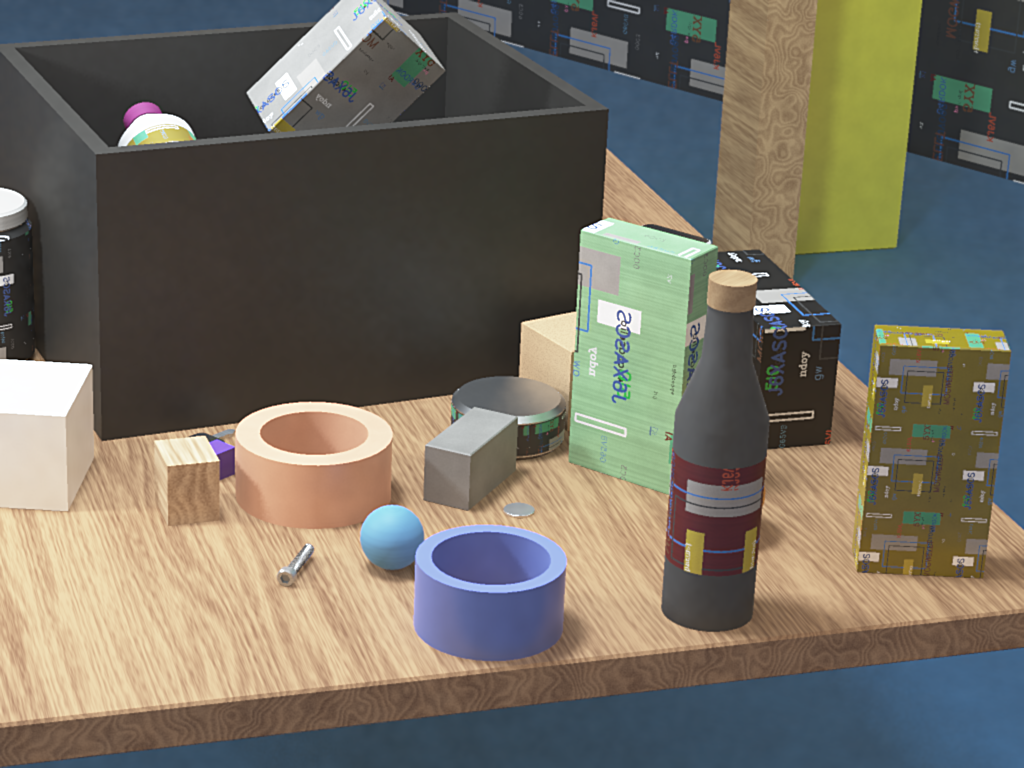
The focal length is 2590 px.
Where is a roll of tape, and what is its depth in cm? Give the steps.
Location: (313, 465)
Edges: (236, 465), (391, 465)
Apparent size = 391 - 236 = 155 px
Actual size ≈ 10.7 cm
Distance from the camera = focal length · actual size / apparent size = 2590 · 10.7 / 155 = 178.8 cm
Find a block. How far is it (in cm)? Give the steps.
Location: (186, 480)
Edges: (185, 438), (188, 523)
Apparent size = √((188 - 185)² + (523 - 438)²) = 85 px
Actual size ≈ 5.9 cm
Distance from the camera = focal length · actual size / apparent size = 2590 · 5.9 / 85 = 179.8 cm
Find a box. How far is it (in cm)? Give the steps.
Location: (635, 347)
Edges: (609, 475), (652, 229)
Apparent size = √((652 - 609)² + (475 - 229)²) = 250 px
Actual size ≈ 18.5 cm
Distance from the camera = focal length · actual size / apparent size = 2590 · 18.5 / 250 = 191.7 cm
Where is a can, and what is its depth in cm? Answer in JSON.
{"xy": [522, 403], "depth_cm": 190.7}
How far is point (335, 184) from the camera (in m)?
1.899
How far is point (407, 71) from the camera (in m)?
1.964
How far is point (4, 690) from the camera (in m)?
1.556
